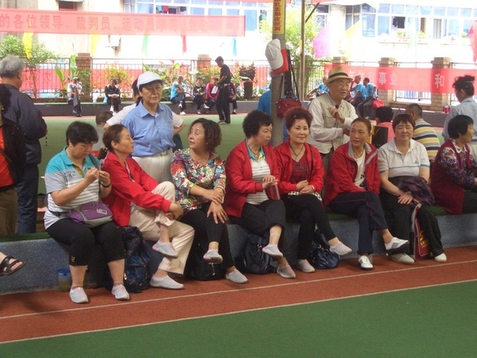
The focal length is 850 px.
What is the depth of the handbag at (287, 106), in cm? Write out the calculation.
Opposite edges: (276, 115), (300, 101)
Real size ≈ 23.3 cm
Apparent size = √((300 − 276)² + (115 − 101)²) = 28 px
Distance = focal length × real size ÷ apparent size = 850 × 23.3 ÷ 28 = 707.3 cm
